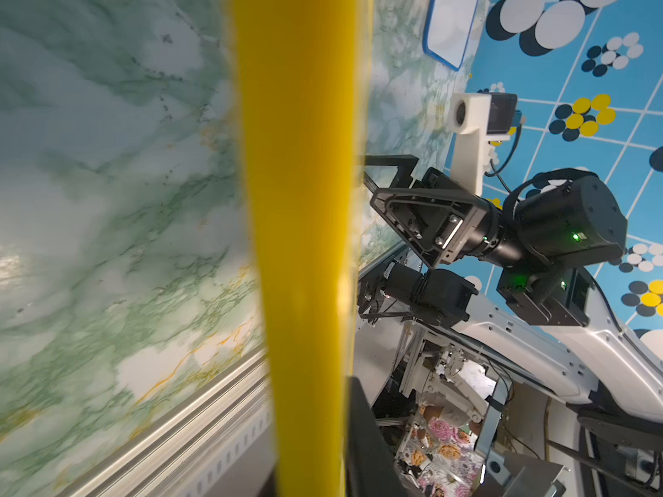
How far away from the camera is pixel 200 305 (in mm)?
208

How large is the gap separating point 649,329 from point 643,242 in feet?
0.590

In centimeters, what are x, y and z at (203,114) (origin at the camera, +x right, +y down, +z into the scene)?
(-7.5, -7.4, 15.8)

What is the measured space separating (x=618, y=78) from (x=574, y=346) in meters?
0.534

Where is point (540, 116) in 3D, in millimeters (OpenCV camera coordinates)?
(461, -274, 617)

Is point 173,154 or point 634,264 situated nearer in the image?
point 173,154

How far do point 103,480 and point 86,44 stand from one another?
246mm

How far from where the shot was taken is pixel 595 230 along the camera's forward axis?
0.779ft

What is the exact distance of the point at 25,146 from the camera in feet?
0.344

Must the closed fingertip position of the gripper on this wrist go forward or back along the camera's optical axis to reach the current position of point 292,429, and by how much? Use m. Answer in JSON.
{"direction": "back", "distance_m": 0.048}

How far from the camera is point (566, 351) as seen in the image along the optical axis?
0.423 meters

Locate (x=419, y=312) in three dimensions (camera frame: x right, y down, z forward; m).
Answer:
(0.147, 0.100, 0.478)

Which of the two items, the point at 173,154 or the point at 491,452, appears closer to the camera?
the point at 173,154

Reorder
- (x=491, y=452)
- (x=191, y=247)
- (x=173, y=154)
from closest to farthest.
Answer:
(x=173, y=154) < (x=191, y=247) < (x=491, y=452)

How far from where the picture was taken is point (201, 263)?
0.195 m

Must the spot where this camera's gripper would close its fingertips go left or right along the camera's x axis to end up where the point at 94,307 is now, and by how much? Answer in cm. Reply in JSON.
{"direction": "left", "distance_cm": 12.5}

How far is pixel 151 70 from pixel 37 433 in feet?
0.610

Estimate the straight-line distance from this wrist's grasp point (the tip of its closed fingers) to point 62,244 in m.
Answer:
0.135

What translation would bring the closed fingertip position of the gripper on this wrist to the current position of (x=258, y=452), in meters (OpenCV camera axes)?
(-0.093, 0.203, 0.275)

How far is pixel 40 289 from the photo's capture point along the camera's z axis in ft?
0.411

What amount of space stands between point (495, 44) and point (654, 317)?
25.39 inches

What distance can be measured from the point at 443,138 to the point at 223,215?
1.795ft

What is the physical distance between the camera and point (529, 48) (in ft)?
1.938

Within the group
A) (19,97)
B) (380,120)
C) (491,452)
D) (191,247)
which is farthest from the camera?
(491,452)

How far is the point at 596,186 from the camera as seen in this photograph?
9.90 inches

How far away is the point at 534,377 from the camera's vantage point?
1.449 feet

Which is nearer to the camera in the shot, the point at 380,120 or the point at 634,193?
the point at 380,120
